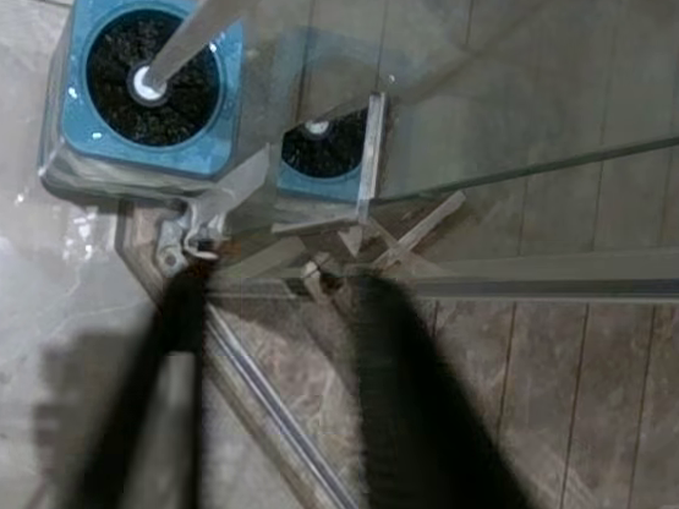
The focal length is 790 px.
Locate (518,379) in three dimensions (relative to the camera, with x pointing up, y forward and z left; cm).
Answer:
(-11.6, 74.4, -15.9)

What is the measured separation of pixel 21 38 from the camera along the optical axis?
579 mm

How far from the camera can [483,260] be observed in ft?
0.909

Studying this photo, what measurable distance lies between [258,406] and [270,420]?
1.6cm

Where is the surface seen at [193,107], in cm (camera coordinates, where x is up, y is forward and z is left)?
(8.7, 47.0, 8.8)

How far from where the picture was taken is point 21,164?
0.573m

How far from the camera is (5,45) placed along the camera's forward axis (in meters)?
0.573

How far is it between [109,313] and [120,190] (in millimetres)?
129

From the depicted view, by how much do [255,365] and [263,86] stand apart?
9.23 inches

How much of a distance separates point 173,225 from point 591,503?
47.6 centimetres

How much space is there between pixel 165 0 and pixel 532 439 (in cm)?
50.4

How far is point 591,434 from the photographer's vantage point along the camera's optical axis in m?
0.772

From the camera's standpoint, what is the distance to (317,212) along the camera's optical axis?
1.203 feet

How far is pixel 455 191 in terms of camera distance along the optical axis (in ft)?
0.962

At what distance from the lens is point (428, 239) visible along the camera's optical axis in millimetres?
307

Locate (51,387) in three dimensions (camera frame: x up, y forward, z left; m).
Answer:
(-0.101, 0.572, 0.220)

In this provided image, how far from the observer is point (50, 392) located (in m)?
0.571

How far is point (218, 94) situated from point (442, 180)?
218 mm
